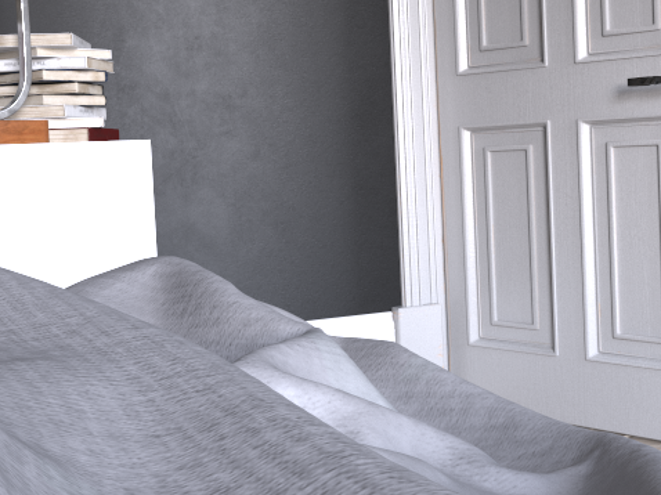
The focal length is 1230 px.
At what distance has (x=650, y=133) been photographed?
10.7 ft

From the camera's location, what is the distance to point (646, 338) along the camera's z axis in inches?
131

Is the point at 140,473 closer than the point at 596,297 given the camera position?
Yes

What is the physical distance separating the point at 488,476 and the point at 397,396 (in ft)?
0.87

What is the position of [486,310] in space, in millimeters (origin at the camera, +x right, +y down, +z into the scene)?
(490, 199, 3843)

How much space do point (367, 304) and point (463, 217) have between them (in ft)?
1.34

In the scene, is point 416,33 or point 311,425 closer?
point 311,425

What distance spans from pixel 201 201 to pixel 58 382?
9.62 feet

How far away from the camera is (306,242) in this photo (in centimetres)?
377

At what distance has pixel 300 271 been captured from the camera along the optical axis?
377cm

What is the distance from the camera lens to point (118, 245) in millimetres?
2888

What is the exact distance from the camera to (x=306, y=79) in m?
3.74

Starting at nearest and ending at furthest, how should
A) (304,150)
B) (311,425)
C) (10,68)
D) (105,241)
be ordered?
(311,425), (105,241), (10,68), (304,150)

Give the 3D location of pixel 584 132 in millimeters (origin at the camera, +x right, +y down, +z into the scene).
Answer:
(723, -329, 3440)

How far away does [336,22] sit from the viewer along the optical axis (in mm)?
3767

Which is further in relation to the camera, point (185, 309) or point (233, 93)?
point (233, 93)

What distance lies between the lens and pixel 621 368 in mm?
3400

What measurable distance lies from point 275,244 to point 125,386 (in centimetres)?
301

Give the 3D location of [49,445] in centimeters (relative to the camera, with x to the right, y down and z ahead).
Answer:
(-13, 9, 60)

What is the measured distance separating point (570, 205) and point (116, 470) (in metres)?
3.02

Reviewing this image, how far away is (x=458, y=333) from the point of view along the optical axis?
3926 millimetres

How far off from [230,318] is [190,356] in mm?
335

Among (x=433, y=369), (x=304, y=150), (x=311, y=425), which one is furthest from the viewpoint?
(x=304, y=150)
